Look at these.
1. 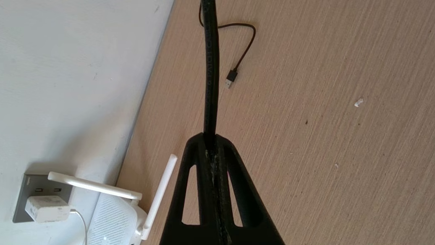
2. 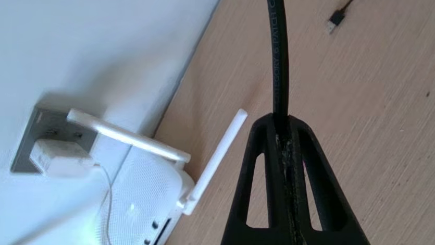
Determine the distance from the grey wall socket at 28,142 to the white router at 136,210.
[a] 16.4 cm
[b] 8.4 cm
a
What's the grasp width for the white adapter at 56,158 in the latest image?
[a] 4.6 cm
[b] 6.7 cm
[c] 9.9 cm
a
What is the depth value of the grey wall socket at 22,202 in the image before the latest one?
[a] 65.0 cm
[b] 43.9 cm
b
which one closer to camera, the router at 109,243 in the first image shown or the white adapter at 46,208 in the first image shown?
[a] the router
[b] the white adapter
b
